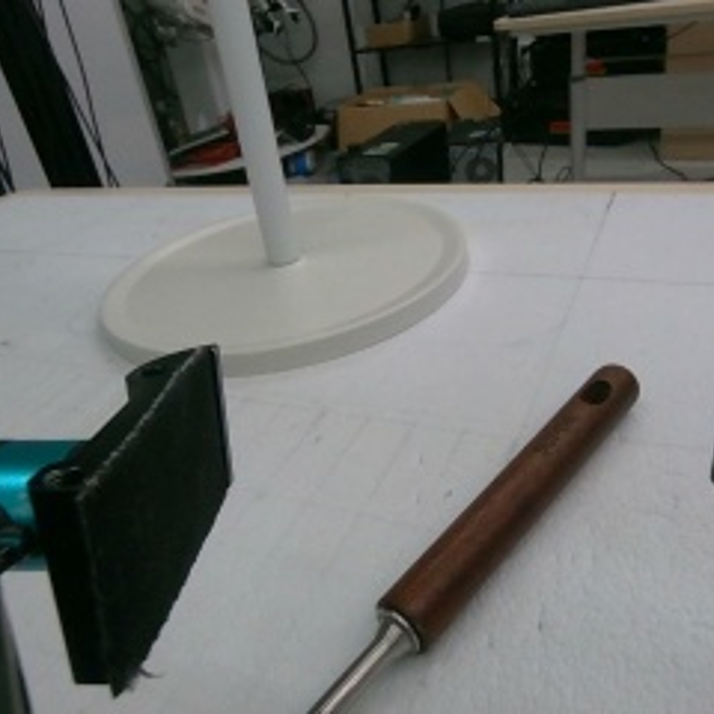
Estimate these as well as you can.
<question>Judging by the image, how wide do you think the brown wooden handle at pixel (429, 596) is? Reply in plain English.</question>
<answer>I'd say 1.5 cm.</answer>
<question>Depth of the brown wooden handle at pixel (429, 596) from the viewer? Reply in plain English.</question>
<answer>The depth is 16.2 cm.</answer>
